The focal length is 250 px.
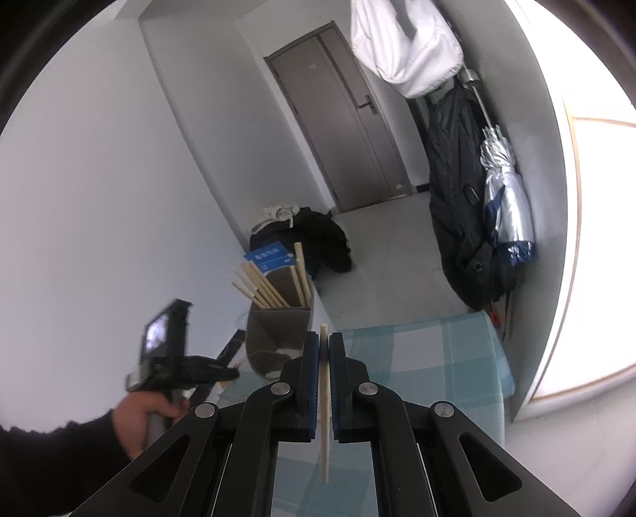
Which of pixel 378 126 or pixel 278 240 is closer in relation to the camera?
pixel 278 240

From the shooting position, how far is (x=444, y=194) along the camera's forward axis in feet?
1.237

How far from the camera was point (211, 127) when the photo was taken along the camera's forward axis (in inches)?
51.45

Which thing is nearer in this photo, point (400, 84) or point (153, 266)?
point (400, 84)

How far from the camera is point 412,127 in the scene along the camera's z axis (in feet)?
6.152

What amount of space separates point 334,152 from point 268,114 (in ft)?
2.583

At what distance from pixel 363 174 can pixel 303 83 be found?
118.4cm

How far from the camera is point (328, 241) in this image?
1419mm

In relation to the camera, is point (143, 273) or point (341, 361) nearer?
point (341, 361)

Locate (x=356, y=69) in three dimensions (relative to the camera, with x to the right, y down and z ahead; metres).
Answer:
(0.304, -1.937, 1.680)

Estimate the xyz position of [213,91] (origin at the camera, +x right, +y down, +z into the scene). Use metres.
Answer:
(-0.831, -1.382, 1.306)

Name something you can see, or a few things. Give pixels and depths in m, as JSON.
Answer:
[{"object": "grey-brown holder", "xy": [278, 330], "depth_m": 0.308}]

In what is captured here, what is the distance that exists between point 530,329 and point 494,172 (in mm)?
314

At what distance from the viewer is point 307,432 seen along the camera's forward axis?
0.066m

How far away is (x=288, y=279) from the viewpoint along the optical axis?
29.9cm

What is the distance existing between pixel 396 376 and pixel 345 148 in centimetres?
240.8

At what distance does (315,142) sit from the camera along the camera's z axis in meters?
2.294

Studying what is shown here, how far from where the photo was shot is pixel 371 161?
7.336 ft
